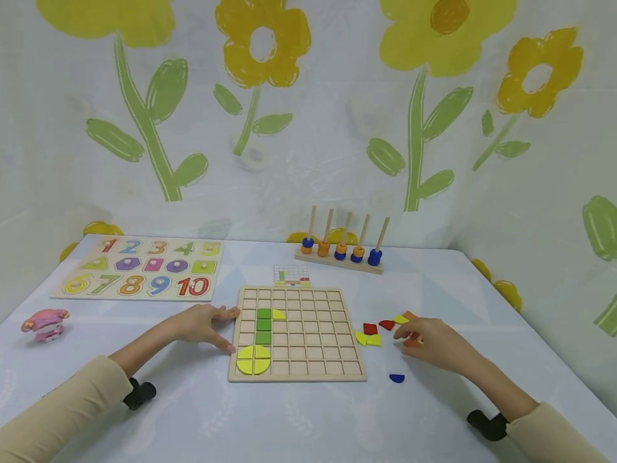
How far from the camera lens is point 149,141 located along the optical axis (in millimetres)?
641

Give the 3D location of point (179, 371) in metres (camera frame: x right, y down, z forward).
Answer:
(-0.200, 0.240, 0.458)

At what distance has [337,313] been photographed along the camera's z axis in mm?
605

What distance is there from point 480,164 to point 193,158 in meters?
0.71

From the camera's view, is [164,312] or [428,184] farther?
[428,184]

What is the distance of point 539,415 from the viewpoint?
0.37m

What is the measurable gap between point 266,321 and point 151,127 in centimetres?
50.7

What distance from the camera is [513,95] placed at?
27.80 inches

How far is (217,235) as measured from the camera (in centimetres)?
79.2

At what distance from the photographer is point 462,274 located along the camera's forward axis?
30.10 inches

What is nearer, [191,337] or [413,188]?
[191,337]

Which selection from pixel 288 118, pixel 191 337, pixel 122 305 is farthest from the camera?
pixel 288 118

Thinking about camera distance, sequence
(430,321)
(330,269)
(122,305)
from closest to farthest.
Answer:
(430,321)
(122,305)
(330,269)

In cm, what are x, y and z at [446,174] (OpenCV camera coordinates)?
(34.7, -16.0, 77.8)

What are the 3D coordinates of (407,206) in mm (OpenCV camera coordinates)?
(262, -74, 813)

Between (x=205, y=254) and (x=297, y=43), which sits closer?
(x=297, y=43)

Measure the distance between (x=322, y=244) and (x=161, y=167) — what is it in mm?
429

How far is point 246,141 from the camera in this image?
67.4 cm

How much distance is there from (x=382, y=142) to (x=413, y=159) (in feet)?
0.31

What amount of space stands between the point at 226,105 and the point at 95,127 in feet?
0.91

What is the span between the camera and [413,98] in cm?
67.8

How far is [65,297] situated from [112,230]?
244 millimetres

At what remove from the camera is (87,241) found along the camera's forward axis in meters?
0.69
